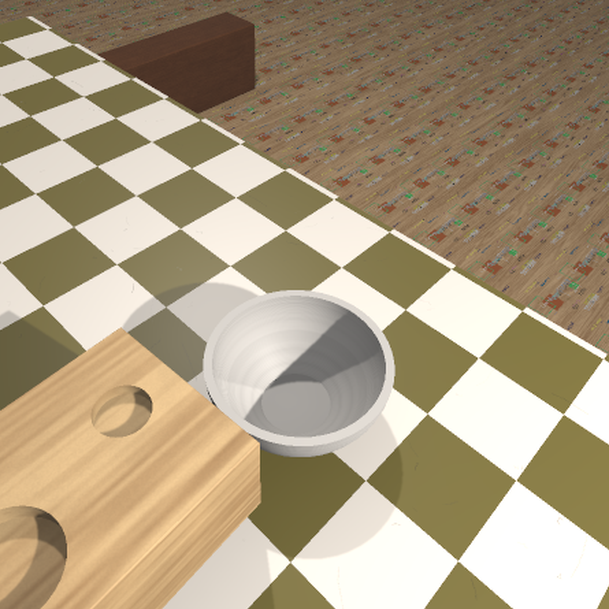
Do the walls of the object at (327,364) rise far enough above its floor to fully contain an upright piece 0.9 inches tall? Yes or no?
Yes.
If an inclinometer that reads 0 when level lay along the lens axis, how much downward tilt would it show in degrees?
48
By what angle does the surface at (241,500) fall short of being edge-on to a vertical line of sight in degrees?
0
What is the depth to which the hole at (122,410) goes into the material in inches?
0.2
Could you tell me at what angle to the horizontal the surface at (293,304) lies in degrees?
83
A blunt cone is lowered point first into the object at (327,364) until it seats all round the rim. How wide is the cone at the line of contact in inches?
2.9
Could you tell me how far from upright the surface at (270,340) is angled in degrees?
37
